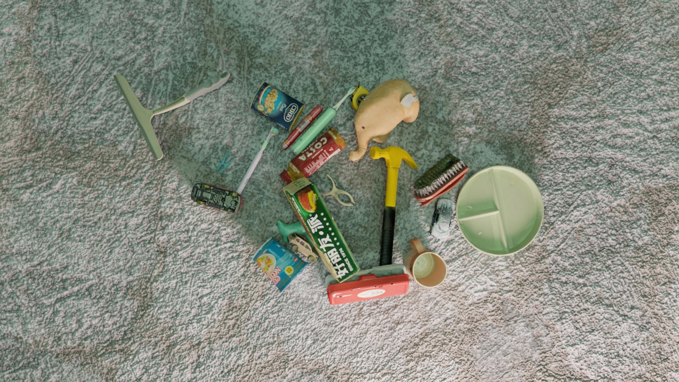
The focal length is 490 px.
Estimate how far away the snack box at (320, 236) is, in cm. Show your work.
Edge pixels: (294, 180), (348, 278)
Physical span ≈ 26.0 cm
Apparent span = √((348 - 294)² + (278 - 180)²) = 112 px
Depth = focal length × physical span / apparent span = 490 × 26.0 / 112 = 113.8 cm
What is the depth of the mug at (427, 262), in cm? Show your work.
Edge pixels: (407, 252), (443, 280)
Physical span ≈ 11.0 cm
Apparent span = √((443 - 407)² + (280 - 252)²) = 46 px
Depth = focal length × physical span / apparent span = 490 × 11.0 / 46 = 117.2 cm
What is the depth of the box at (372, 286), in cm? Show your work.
Edge pixels: (326, 290), (409, 277)
Physical span ≈ 20.5 cm
Apparent span = √((409 - 326)² + (290 - 277)²) = 84 px
Depth = focal length × physical span / apparent span = 490 × 20.5 / 84 = 119.6 cm
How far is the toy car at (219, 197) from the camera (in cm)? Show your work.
Edge pixels: (191, 190), (241, 204)
Physical span ≈ 12.3 cm
Apparent span = √((241 - 191)² + (204 - 190)²) = 52 px
Depth = focal length × physical span / apparent span = 490 × 12.3 / 52 = 115.9 cm
